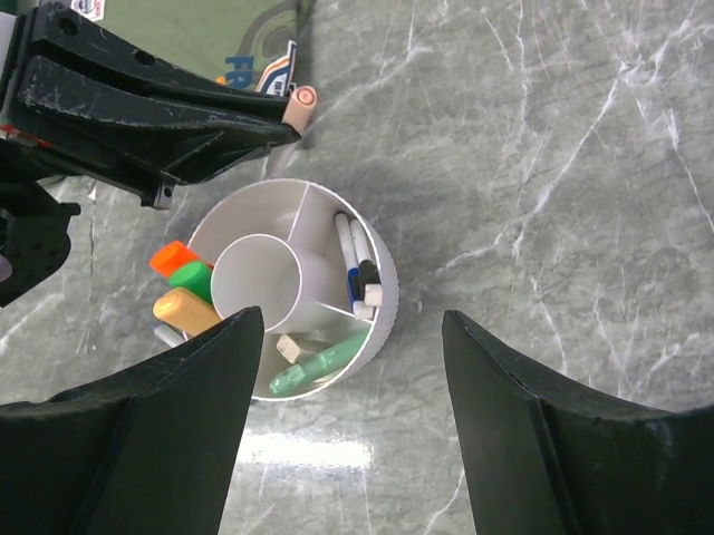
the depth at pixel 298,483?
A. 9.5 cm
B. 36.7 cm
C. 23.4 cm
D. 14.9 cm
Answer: B. 36.7 cm
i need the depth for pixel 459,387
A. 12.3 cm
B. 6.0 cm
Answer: A. 12.3 cm
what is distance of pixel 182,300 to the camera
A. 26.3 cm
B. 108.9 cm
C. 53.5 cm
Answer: A. 26.3 cm
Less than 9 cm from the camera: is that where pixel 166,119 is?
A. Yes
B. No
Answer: B. No
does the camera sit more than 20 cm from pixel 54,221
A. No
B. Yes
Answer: B. Yes
